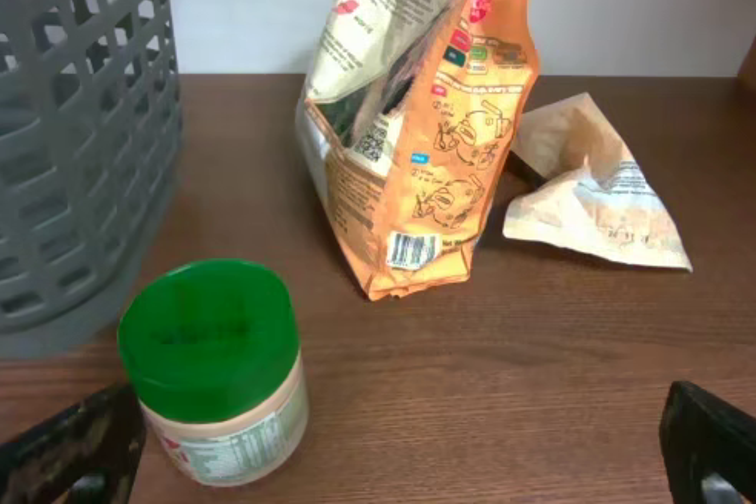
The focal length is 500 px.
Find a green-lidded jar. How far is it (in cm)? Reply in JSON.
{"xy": [208, 335], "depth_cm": 18.9}
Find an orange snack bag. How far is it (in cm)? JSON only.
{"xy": [423, 72], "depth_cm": 25.3}
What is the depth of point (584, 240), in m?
0.331
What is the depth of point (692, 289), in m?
0.343
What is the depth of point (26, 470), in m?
0.064
